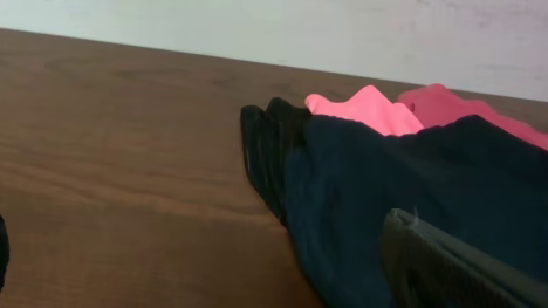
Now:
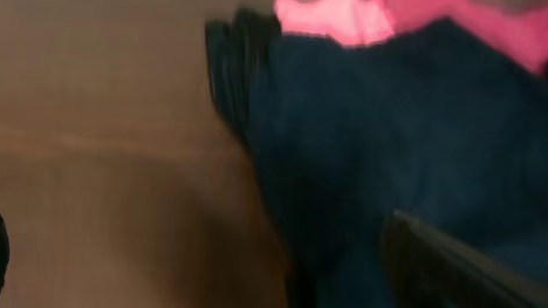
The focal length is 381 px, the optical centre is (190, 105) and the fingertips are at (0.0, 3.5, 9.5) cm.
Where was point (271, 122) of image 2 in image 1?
[306, 191]
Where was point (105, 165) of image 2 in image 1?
[139, 216]
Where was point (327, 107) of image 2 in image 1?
[363, 181]
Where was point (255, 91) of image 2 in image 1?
[290, 164]
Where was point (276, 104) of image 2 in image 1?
[312, 176]
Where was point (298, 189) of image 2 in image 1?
[337, 252]
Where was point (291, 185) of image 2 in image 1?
[330, 248]
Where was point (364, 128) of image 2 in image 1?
[404, 202]
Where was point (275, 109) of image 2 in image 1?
[311, 180]
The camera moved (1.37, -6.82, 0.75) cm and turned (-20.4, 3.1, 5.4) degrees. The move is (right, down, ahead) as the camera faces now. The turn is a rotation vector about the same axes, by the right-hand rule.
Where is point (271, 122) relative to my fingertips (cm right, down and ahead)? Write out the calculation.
Match in image 1: (306, 191)
Lens distortion: small
Without the rotation = (306, 191) rotated by (20.4, -3.1, -5.4) degrees = (284, 43)
Disparity in y = 43 - 122 = -79 px
Pixels from centre = 43 - 105 = -62 px
Depth = (focal length * move down - pixels from centre * move ahead) / disparity = (381 * (-6.82) - (-62) * 0.75) / (-79) = (-2598.42 - (-46.5)) / (-79) = -2551.92 / (-79) = 32.3 cm
Right of the camera = (x - centre x) * depth / focal length = (271 - 190) * 32.3 / 381 = 6.9 cm
Down from the camera = (y - centre y) * depth / focal length = (122 - 105) * 32.3 / 381 = 1.4 cm
Offset = (right, down, depth) - fingertips = (6.9, 1.4, 32.3) - (0.0, 3.5, 9.5) = (6.9, -2.1, 22.8) cm
Between the fingers? no
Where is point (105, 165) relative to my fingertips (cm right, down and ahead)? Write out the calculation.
Match in image 1: (139, 216)
Lens distortion: small
Without the rotation = (139, 216) rotated by (20.4, -3.1, -5.4) degrees = (124, 83)
Disparity in y = 83 - 165 = -82 px
Pixels from centre = 83 - 105 = -22 px
Depth = (focal length * move down - pixels from centre * move ahead) / disparity = (381 * (-6.82) - (-22) * 0.75) / (-82) = (-2598.42 - (-16.5)) / (-82) = -2581.92 / (-82) = 31.5 cm
Right of the camera = (x - centre x) * depth / focal length = (105 - 190) * 31.5 / 381 = -7.0 cm
Down from the camera = (y - centre y) * depth / focal length = (165 - 105) * 31.5 / 381 = 5.0 cm
Offset = (right, down, depth) - fingertips = (-7.0, 5.0, 31.5) - (0.0, 3.5, 9.5) = (-7.0, 1.5, 22.0) cm
Between the fingers? no
